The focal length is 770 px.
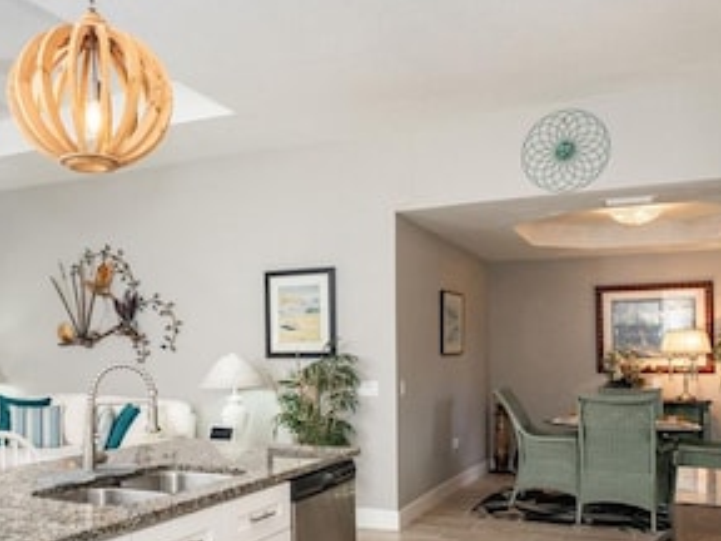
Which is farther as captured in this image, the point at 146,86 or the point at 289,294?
the point at 289,294

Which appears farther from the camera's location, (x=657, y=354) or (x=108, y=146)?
(x=657, y=354)

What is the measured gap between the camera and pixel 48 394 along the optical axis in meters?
6.72

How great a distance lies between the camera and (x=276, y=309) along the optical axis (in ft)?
19.6

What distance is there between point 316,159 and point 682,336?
4.23 m

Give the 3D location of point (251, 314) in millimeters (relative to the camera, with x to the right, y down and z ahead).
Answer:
(-883, 357, 6069)

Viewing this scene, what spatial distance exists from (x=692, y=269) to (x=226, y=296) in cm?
507

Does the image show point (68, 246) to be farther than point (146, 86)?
Yes

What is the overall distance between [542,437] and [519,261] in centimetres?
345

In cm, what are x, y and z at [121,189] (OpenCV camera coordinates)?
(-210, -70, 661)

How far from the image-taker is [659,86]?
518 cm

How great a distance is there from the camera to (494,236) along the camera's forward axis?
723cm

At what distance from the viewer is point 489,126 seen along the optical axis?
5.57 meters

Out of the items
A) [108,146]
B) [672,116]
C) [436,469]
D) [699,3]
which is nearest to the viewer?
[108,146]

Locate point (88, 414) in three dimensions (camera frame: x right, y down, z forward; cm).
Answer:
(-94, 49, 252)

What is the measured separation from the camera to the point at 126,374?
635 centimetres

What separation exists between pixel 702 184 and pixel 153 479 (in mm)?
4029

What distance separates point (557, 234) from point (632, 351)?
1587 millimetres

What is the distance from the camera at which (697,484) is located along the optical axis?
2431 mm

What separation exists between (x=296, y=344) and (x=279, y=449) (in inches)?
109

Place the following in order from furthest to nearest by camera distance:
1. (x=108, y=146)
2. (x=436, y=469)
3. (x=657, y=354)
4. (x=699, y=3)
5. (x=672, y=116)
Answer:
1. (x=657, y=354)
2. (x=436, y=469)
3. (x=672, y=116)
4. (x=699, y=3)
5. (x=108, y=146)

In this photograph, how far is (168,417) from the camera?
19.1ft

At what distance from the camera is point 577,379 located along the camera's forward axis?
8873mm
